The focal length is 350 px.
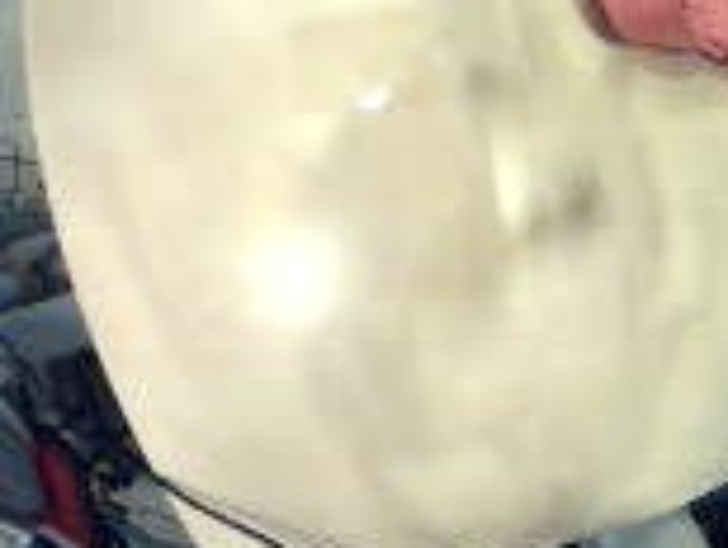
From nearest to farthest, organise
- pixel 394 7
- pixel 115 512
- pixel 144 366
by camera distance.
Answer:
1. pixel 394 7
2. pixel 144 366
3. pixel 115 512

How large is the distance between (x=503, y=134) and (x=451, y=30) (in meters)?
0.055

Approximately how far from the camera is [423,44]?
0.492 feet

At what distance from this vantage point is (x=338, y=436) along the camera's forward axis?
0.205 meters

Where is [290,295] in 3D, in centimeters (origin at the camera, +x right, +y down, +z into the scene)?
(-3.9, 1.1, 18.5)

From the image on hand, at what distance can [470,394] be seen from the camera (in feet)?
0.628

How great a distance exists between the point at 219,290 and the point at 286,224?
0.181 feet

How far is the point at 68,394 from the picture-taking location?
111.7cm

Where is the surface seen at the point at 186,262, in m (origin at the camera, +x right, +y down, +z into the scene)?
(-0.100, -0.007, 0.185)

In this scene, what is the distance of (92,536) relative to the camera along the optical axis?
66.3 cm

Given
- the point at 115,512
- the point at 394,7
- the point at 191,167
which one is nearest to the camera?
the point at 394,7

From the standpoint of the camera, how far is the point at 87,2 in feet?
0.482

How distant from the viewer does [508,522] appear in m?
0.216

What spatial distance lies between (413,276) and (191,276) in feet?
0.405

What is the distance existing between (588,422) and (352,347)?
15.6cm

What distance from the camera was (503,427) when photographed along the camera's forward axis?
7.71 inches

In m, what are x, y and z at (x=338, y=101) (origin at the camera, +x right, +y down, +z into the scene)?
(-0.011, -0.083, 0.159)

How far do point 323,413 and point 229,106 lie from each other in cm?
18.1

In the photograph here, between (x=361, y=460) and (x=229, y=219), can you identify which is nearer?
(x=229, y=219)

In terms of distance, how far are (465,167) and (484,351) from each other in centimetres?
9.5

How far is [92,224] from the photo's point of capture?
0.602 ft

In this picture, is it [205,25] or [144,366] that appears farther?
[144,366]

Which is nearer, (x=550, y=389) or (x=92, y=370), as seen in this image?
(x=550, y=389)
